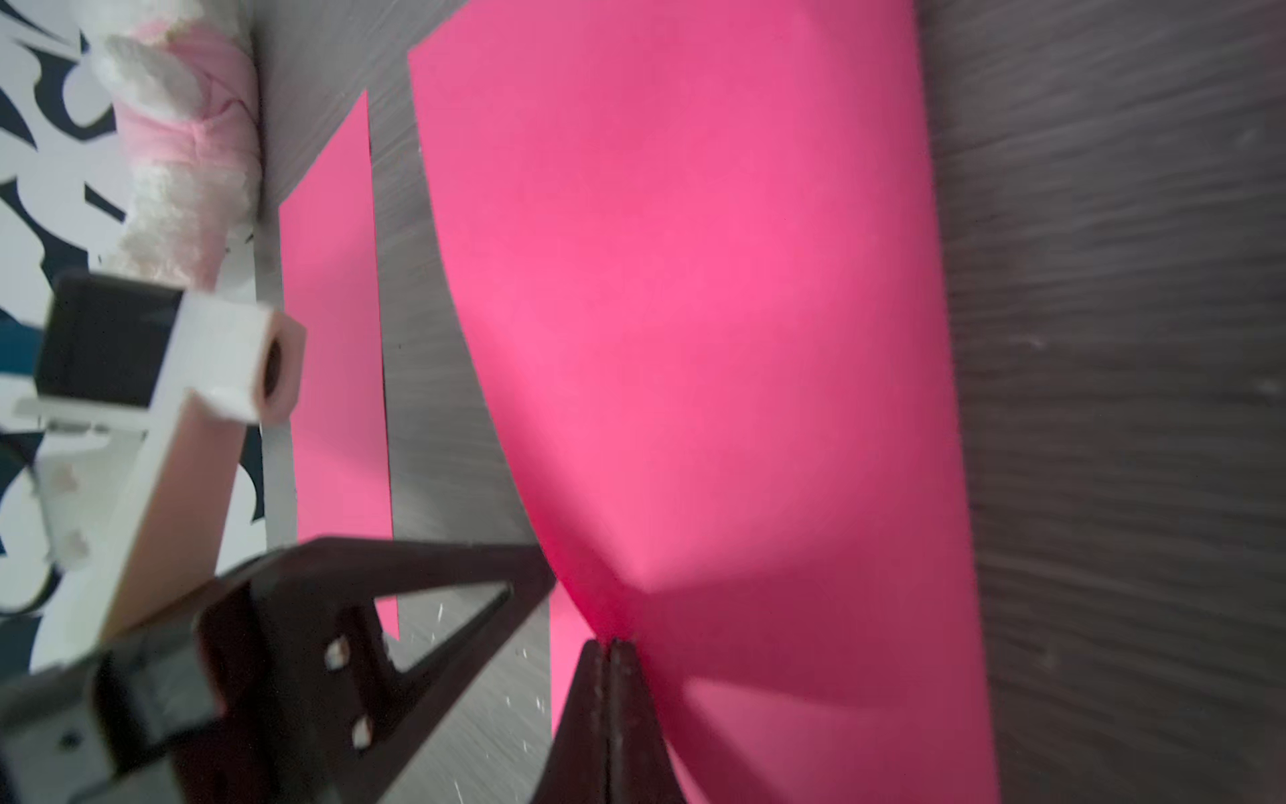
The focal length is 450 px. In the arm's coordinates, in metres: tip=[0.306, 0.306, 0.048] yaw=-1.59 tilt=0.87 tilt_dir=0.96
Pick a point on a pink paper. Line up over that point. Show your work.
Pink paper: at (327, 210)
Spot straight below the gripper: (709, 611)
Error right in the picture ≈ -0.292 m
Error up in the picture ≈ 0.168 m
Picture right, in the arm's axes = (cos(yaw), sin(yaw)) = (cos(-1.59), sin(-1.59)) = (-0.019, -1.000)
Picture up, in the arm's axes = (-sin(yaw), cos(yaw)) = (1.000, -0.019)
Move = error right × picture right + error up × picture up = -0.292 × (-0.019, -1.000) + 0.168 × (1.000, -0.019) = (0.174, 0.289) m
New position = tip + move = (0.306, 0.306) + (0.174, 0.289) = (0.480, 0.595) m
Length of the move = √(0.174² + 0.289²) = 0.337 m
Lined up before the move (within 0.02 m)? 0.337 ≥ 0.02, so no
